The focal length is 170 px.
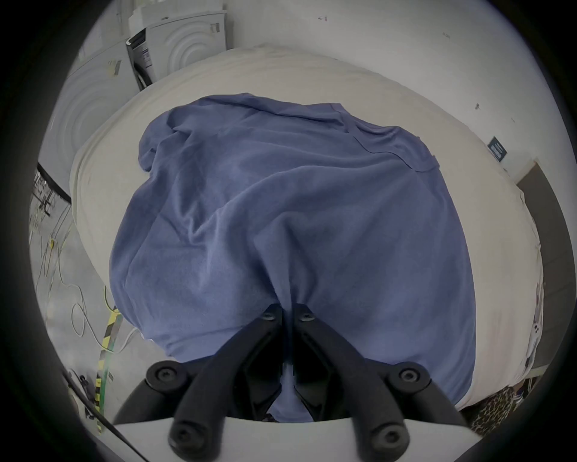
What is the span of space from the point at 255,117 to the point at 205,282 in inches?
7.98

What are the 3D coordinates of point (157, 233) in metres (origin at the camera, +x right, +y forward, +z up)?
(-0.119, 0.126, -0.002)

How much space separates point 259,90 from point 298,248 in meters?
0.303

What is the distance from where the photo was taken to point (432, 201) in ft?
0.527

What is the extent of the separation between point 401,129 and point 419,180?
9.3cm

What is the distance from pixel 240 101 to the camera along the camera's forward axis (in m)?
0.193

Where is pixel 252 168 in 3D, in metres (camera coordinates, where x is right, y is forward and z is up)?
(-0.034, 0.150, 0.058)

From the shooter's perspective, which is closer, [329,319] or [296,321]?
[296,321]

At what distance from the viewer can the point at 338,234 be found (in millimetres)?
132

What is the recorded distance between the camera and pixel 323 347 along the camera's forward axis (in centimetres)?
6.2

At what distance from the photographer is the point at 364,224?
0.137 meters

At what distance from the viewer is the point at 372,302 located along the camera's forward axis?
0.398 feet

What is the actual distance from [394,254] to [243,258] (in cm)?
13.0

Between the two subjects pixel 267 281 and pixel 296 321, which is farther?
pixel 267 281

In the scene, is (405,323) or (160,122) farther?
(160,122)

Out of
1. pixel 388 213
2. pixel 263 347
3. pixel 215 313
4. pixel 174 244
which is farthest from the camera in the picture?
pixel 388 213

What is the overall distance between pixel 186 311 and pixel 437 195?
299 millimetres

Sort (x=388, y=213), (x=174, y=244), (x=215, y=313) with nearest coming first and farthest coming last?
(x=215, y=313), (x=174, y=244), (x=388, y=213)

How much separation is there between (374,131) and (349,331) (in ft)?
0.795

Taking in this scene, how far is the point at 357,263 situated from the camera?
0.427 feet

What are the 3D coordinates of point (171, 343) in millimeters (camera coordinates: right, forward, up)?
(-95, 97, -91)

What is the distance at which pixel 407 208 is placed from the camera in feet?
0.505

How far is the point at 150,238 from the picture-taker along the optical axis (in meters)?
0.123
